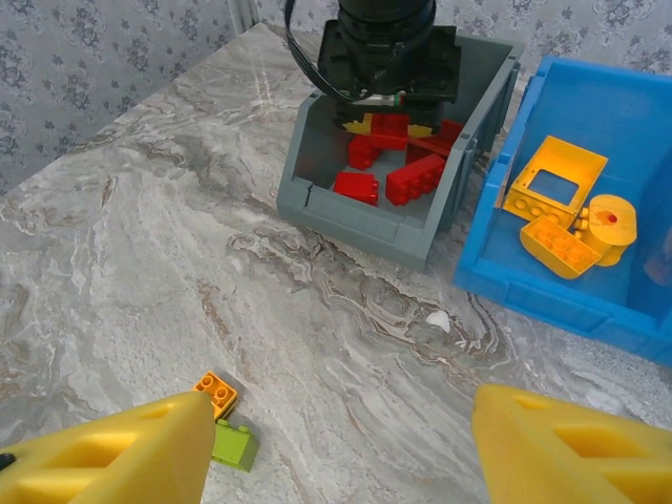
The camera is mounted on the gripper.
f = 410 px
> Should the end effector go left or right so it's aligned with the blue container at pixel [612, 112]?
Right.
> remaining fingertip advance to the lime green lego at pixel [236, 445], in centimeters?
12.3 centimeters.
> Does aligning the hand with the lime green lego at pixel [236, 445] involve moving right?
Nope.
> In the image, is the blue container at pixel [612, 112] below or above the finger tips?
Above.
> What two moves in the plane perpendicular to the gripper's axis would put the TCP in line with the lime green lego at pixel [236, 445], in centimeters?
Left by 6.8 centimeters and down by 16.2 centimeters.
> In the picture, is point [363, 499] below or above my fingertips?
Below.
